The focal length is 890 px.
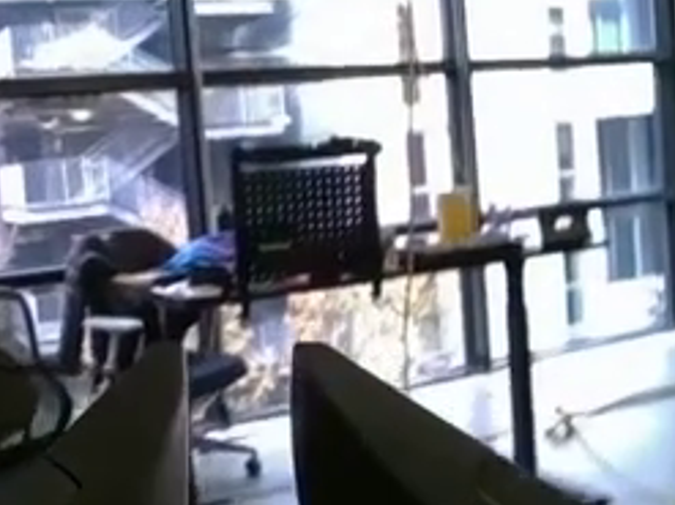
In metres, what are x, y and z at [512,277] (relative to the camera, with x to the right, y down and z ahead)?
(0.630, 0.090, 3.510)

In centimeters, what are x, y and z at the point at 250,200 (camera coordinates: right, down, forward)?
(-26.4, -15.3, 262.9)

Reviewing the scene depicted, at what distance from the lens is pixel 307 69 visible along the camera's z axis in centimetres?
464.5

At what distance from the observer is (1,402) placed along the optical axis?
559 mm

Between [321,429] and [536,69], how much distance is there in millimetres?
5389

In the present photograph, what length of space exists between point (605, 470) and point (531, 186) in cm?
201.5

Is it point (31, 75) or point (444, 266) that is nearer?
point (444, 266)

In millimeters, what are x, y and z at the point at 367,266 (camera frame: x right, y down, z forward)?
(82, 43, 2889)

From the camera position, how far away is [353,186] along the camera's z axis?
9.236ft

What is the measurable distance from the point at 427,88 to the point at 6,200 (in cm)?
234.7

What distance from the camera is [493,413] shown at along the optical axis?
4458 millimetres

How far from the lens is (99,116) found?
4112 mm

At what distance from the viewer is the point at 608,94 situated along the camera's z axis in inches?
217.17

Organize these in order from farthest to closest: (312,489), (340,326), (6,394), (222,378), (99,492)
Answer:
(340,326) > (222,378) > (6,394) > (312,489) > (99,492)

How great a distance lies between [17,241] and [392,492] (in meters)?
4.14

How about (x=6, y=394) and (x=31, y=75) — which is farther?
(x=31, y=75)

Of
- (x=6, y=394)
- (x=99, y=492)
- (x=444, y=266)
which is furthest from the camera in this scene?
(x=444, y=266)

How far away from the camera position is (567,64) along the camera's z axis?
5.35 m

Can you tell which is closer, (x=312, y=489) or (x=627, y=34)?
(x=312, y=489)

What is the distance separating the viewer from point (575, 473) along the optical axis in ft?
12.02

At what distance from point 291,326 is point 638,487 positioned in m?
1.68

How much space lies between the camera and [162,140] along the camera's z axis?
4286 mm

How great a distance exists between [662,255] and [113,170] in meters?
3.42
